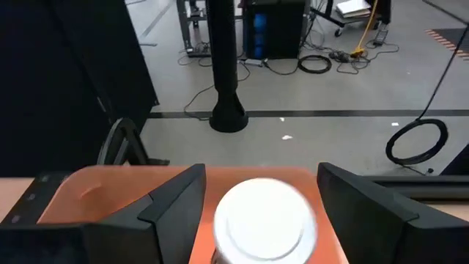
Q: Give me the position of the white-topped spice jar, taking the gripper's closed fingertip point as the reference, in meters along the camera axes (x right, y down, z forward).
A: 0.002, 0.018, -0.007
